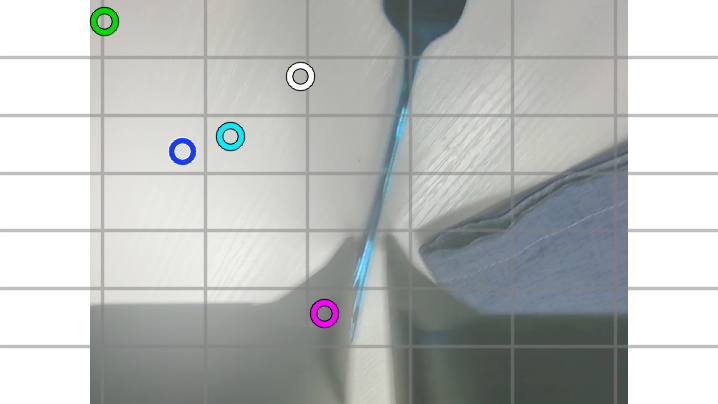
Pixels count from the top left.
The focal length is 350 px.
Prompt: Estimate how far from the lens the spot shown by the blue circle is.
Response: That's 4.7 inches.

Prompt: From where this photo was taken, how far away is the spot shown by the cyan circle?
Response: 4.6 inches or so.

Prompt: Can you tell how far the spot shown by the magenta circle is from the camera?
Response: About 2.8 inches.

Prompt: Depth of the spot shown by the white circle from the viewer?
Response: Depth: 4.1 inches.

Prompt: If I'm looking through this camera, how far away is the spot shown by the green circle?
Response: Approximately 3.8 inches.

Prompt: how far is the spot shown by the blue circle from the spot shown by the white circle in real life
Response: Estimated: 2.0 inches.

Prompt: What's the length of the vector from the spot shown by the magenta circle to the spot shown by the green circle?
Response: I get 3.9 inches.

